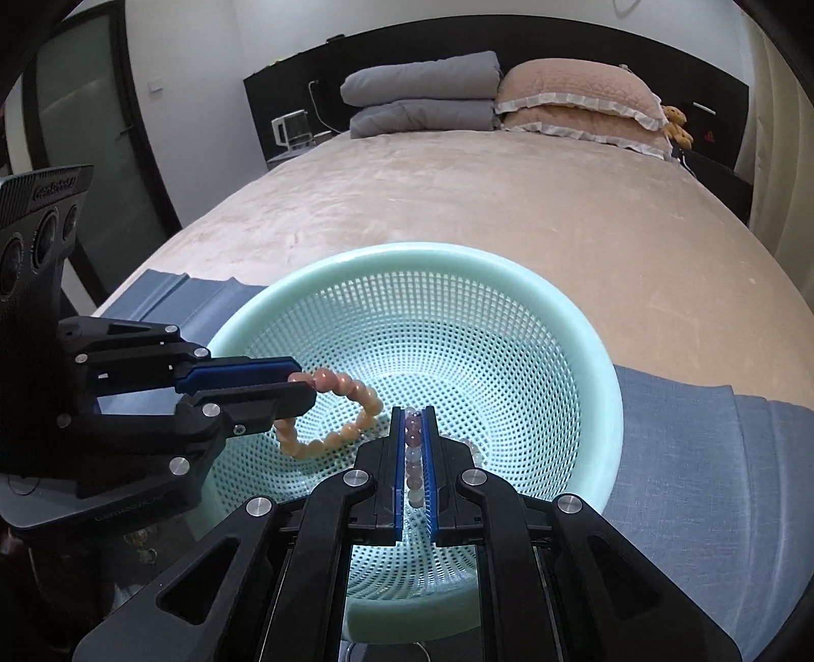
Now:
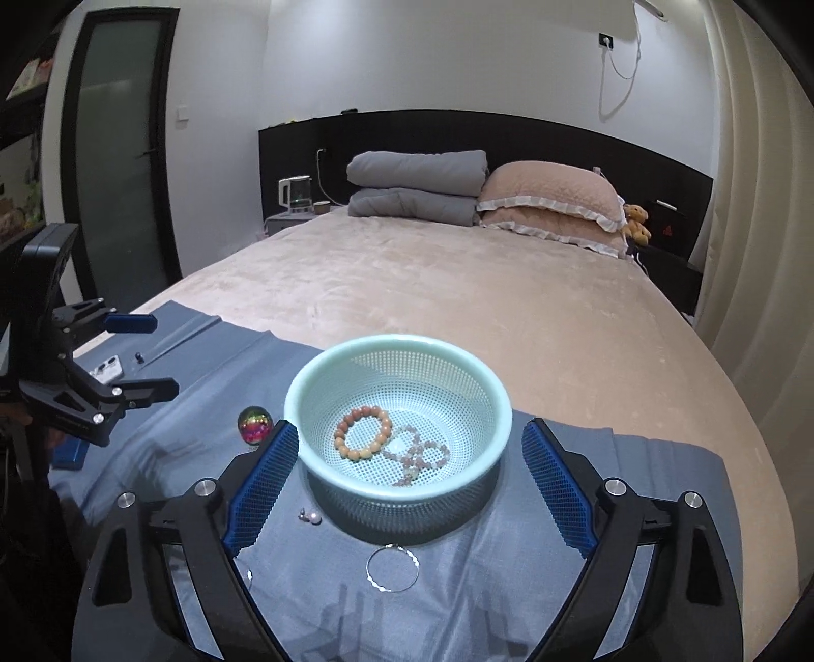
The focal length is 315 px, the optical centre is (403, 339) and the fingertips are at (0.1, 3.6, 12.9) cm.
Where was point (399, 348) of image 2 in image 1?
[398, 265]
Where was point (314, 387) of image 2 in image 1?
[254, 342]
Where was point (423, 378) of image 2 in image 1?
[441, 315]
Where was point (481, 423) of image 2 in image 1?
[550, 392]
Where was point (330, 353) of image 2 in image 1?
[285, 284]
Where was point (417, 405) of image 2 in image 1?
[434, 362]
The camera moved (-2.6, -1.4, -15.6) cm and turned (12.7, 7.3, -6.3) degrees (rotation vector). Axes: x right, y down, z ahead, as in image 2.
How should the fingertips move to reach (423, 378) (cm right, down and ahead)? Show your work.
In image 1: (441, 315)
Lens distortion: small
With the camera's turn undone = (441, 315) rotated by (-12.7, -7.3, 6.3) degrees = (399, 387)
Shift in x = 399 - 423 = -24 px
Pixels from centre = 399 - 403 = -4 px
Depth = (focal length * move right - pixels from centre * move ahead) / shift = (315 * (-2.6) - (-4) * (-15.6)) / (-24) = (-819 - 62.4) / (-24) = -881.4 / (-24) = 36.7 cm
Right of the camera = (x - centre x) * depth / focal length = (423 - 403) * 36.7 / 315 = 2.3 cm
Down from the camera = (y - centre y) * depth / focal length = (378 - 339) * 36.7 / 315 = 4.5 cm
Offset = (right, down, depth) - fingertips = (2.3, 4.5, 36.7) - (0.1, 3.6, 12.9) = (2.2, 0.9, 23.8) cm
If I closed now, would that point be between the fingertips? no
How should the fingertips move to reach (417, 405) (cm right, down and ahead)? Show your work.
In image 1: (434, 362)
Lens distortion: small
With the camera's turn undone = (434, 362) rotated by (-12.7, -7.3, 6.3) degrees = (387, 435)
Shift in x = 387 - 417 = -30 px
Pixels from centre = 387 - 403 = -16 px
Depth = (focal length * move right - pixels from centre * move ahead) / shift = (315 * (-2.6) - (-16) * (-15.6)) / (-30) = (-819 - 249.6) / (-30) = -1068.6 / (-30) = 35.6 cm
Right of the camera = (x - centre x) * depth / focal length = (417 - 403) * 35.6 / 315 = 1.6 cm
Down from the camera = (y - centre y) * depth / focal length = (405 - 339) * 35.6 / 315 = 7.5 cm
Offset = (right, down, depth) - fingertips = (1.6, 7.5, 35.6) - (0.1, 3.6, 12.9) = (1.5, 3.9, 22.7) cm
If I closed now, would that point be between the fingertips? no
